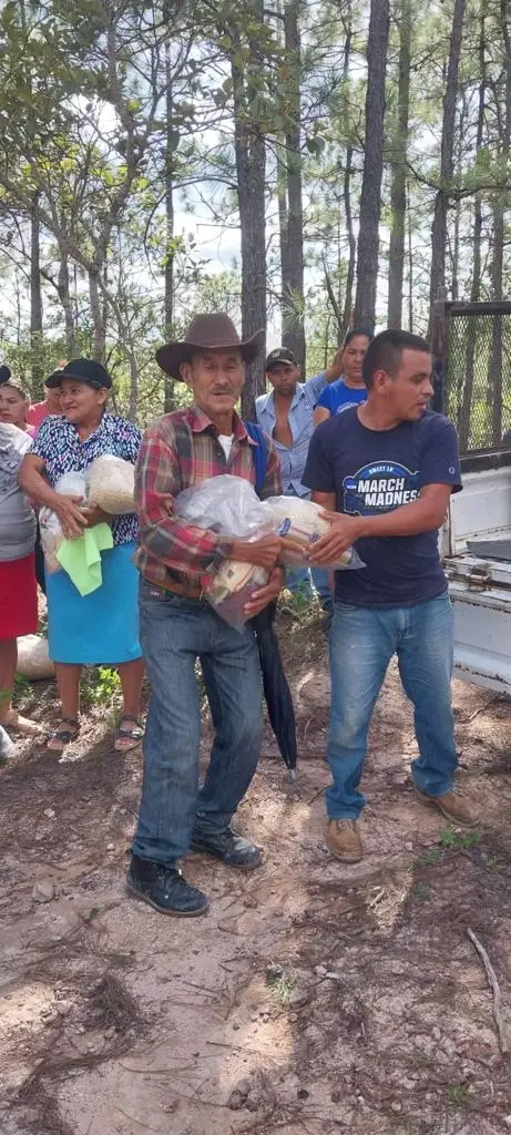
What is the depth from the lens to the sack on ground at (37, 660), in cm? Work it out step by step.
Edge pixels: (34, 635), (34, 681)
Actual size across the line of sight ≈ 27.2 cm
Apparent size = 681 − 635 = 46 px
Focal length ≈ 900 px
Depth = focal length × actual size / apparent size = 900 × 27.2 / 46 = 532.2 cm
